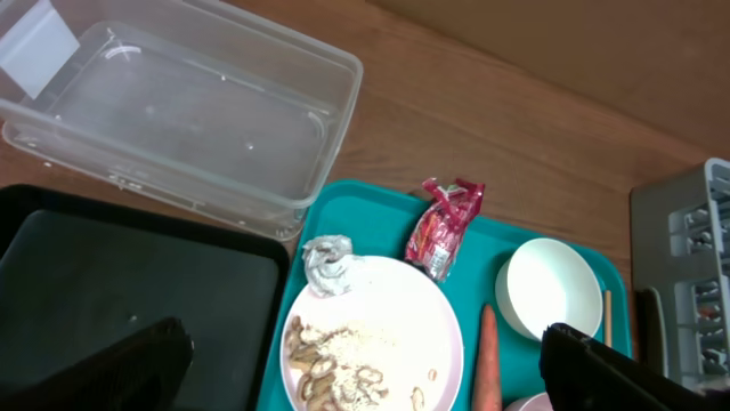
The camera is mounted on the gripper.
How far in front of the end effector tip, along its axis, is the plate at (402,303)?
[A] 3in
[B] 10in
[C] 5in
B
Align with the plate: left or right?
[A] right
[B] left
A
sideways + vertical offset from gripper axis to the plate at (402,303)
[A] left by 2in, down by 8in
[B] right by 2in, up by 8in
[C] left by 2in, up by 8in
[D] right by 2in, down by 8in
D
